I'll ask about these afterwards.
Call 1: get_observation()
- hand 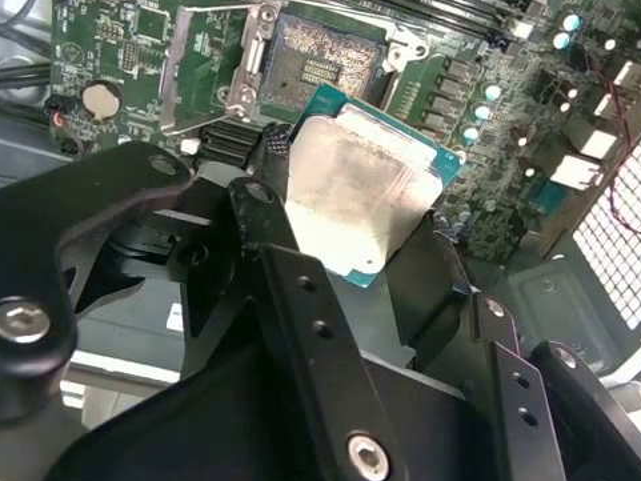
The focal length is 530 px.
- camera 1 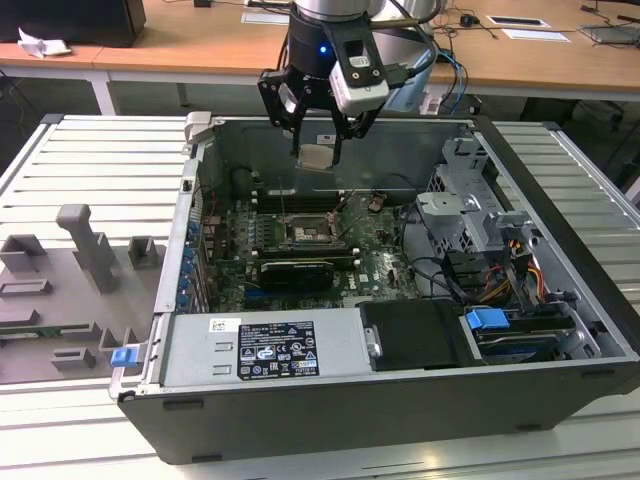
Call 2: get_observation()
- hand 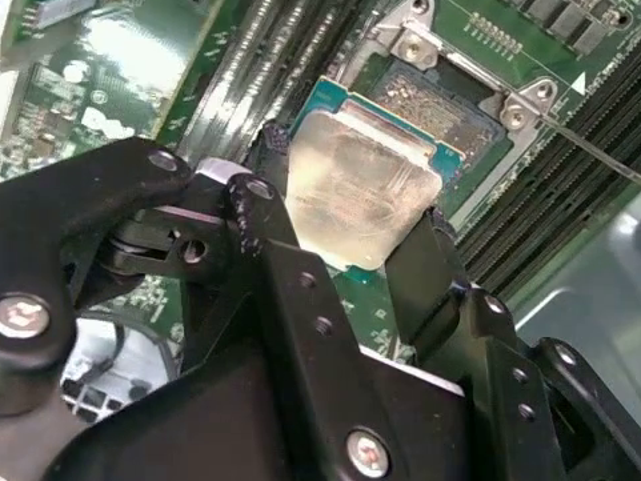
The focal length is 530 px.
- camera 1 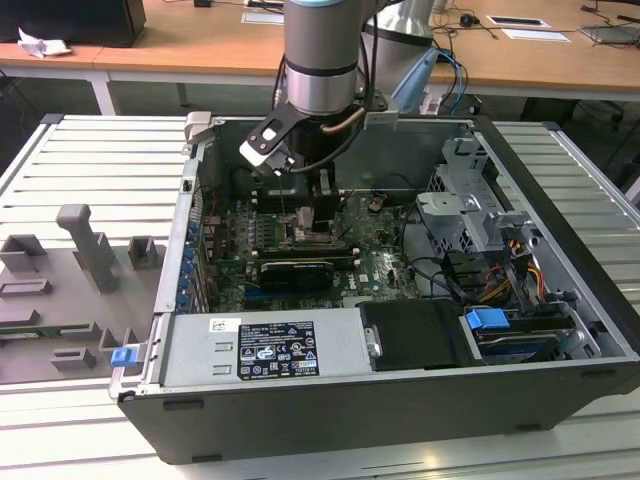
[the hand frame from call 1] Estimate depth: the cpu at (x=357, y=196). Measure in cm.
14.4 cm.
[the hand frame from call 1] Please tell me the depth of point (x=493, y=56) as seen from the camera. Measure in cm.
28.1 cm.
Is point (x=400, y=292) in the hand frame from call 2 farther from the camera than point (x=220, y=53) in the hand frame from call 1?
No.
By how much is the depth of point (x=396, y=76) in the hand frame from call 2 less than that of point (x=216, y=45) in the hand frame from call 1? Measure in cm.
9.4 cm.
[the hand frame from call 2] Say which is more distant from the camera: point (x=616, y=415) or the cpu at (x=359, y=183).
The cpu at (x=359, y=183).
